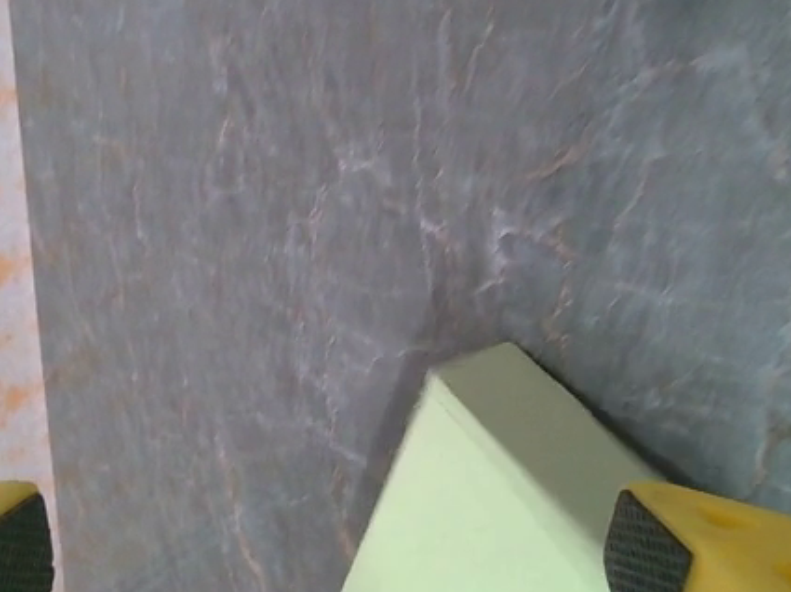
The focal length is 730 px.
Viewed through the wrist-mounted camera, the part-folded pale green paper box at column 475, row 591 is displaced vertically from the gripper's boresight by 13.6 centimeters down.
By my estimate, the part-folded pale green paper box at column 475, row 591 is 23.8 centimeters from the camera.
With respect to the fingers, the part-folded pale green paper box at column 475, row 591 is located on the right.
